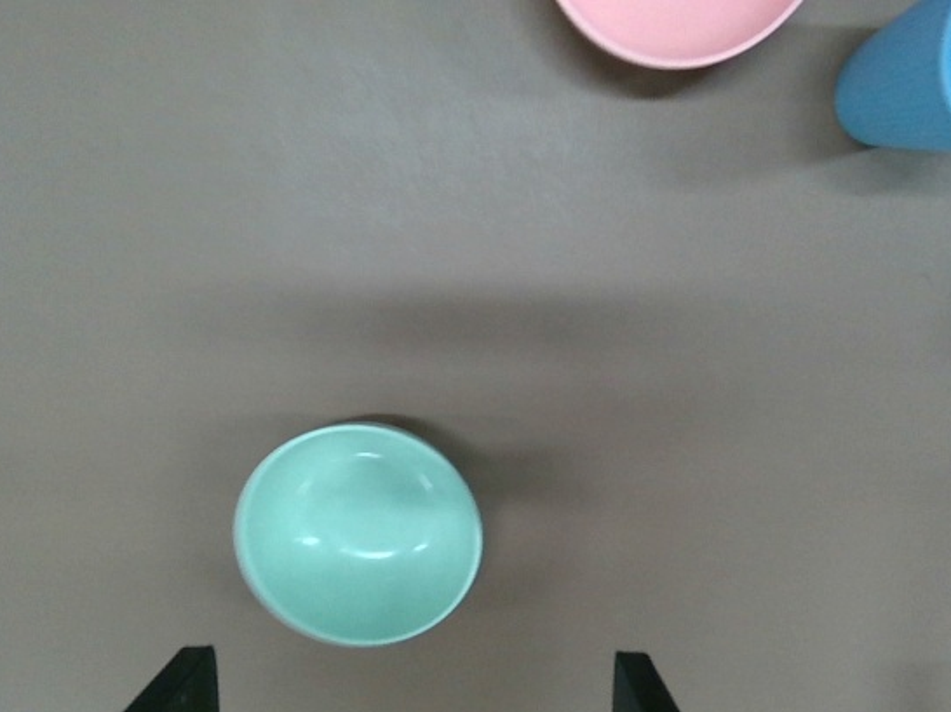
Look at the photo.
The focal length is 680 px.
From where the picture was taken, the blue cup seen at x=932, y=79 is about twenty-seven centimetres away.
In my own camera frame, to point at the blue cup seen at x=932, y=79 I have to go up.
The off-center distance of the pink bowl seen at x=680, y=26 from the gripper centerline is twelve centimetres to the right.
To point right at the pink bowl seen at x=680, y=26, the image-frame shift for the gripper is up.
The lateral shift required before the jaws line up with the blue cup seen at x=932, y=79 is twenty centimetres to the right.
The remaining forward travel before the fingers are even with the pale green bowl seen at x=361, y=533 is twenty-five centimetres.
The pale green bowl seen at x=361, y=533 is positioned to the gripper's left.
